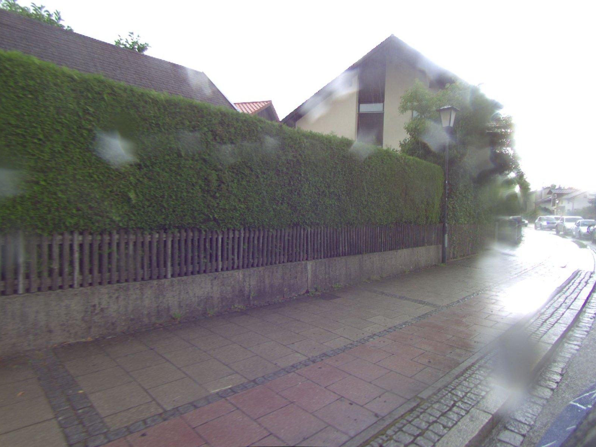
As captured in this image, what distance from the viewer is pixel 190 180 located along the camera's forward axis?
4436mm

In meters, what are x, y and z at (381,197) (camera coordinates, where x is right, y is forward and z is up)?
(1.72, 7.68, 0.51)

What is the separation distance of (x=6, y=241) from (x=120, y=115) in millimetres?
1569

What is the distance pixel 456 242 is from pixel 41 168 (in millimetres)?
10523

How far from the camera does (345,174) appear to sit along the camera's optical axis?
22.2ft

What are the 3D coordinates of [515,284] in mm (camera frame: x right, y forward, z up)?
(4371, 7618, -1167)

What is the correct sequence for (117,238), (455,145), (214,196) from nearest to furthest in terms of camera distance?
(117,238) → (214,196) → (455,145)

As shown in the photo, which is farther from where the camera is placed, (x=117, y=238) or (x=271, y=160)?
(x=271, y=160)

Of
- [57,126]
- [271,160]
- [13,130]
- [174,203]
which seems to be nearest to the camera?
[13,130]

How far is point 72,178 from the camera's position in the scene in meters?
3.51

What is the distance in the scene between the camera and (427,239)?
31.6ft

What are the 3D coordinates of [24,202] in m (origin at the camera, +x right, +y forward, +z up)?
(-2.46, 3.24, 0.18)

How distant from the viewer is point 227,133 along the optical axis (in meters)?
4.84

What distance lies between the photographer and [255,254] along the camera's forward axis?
5374 millimetres

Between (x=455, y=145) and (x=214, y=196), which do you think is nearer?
(x=214, y=196)

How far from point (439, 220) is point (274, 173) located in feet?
22.0

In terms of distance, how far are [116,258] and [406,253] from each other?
21.3 ft

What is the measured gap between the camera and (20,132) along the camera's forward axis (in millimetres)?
3224

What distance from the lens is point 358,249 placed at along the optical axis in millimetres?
7283

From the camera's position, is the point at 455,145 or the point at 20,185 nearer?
the point at 20,185

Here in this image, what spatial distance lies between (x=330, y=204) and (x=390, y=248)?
2392mm

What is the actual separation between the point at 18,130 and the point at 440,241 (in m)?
9.61

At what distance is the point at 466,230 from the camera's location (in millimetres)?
11716
